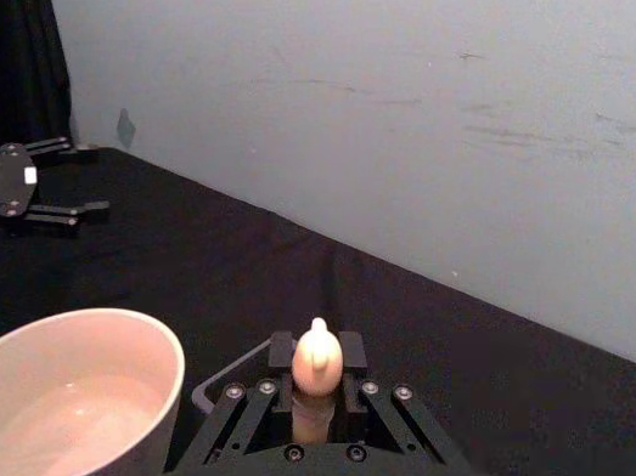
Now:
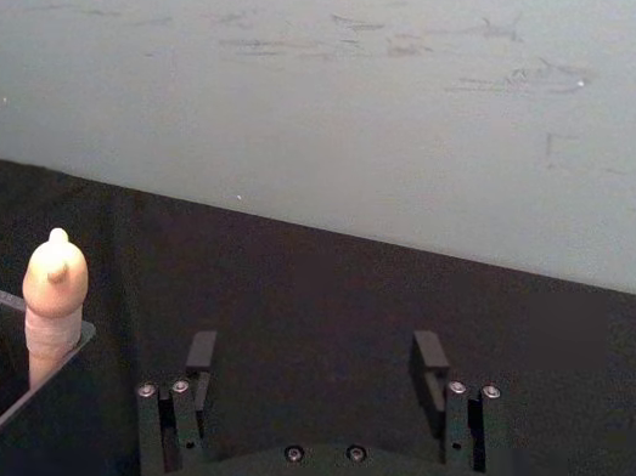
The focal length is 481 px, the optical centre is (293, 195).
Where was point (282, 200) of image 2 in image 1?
[503, 286]
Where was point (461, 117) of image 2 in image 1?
out of view
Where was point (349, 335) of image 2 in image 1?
[579, 456]
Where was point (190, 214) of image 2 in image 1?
[406, 282]
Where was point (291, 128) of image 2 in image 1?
[527, 217]
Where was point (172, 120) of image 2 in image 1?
[401, 191]
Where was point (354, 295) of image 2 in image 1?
[584, 410]
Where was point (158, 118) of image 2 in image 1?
[388, 187]
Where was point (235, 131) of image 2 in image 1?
[464, 211]
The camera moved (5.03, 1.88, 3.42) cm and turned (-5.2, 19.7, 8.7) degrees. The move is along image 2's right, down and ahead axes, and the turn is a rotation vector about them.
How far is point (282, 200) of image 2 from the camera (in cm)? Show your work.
Match in image 1: (503, 286)
Lens distortion: small
Without the rotation = (503, 286) rotated by (5.2, -19.7, -8.7) degrees = (332, 218)
Disparity in x = 332 - 282 = 50 px
Pixels from centre = 332 - 293 = 39 px
Depth = (focal length * move right - pixels from centre * move ahead) / disparity = (481 * 5.03 - 39 * 3.42) / 50 = (2419.43 - 133.38) / 50 = 2286.05 / 50 = 45.7 cm
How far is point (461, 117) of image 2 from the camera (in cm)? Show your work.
Match in image 1: out of view, so can't triangulate
Depth by eye ≈ 35.7 cm
